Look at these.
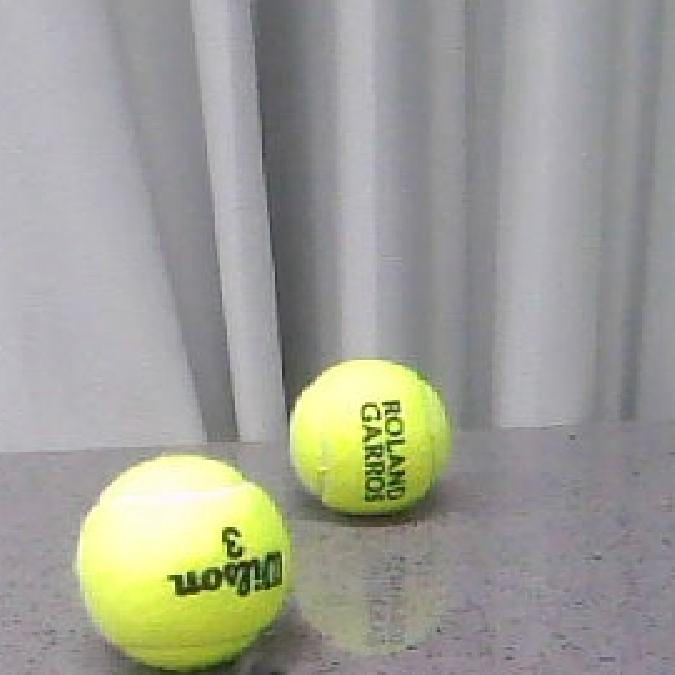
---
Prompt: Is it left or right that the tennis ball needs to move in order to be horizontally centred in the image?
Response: right

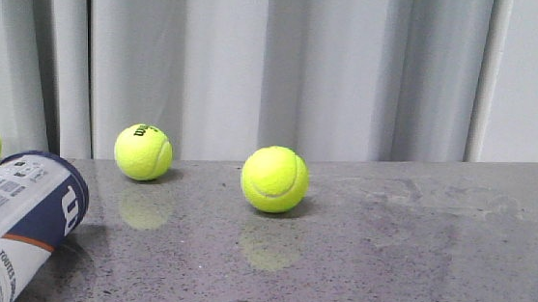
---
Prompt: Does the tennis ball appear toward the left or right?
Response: left

